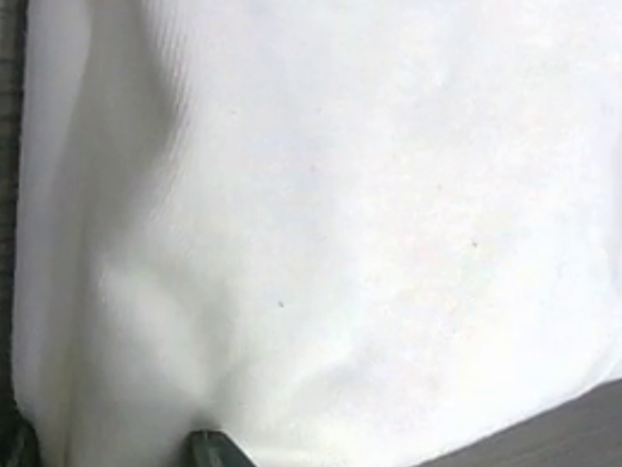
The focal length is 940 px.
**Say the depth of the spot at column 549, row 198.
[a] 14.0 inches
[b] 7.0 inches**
b

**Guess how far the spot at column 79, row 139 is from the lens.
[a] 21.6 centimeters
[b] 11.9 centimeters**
b

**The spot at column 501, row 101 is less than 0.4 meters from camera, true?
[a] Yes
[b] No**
a

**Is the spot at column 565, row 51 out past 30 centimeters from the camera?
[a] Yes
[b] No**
b

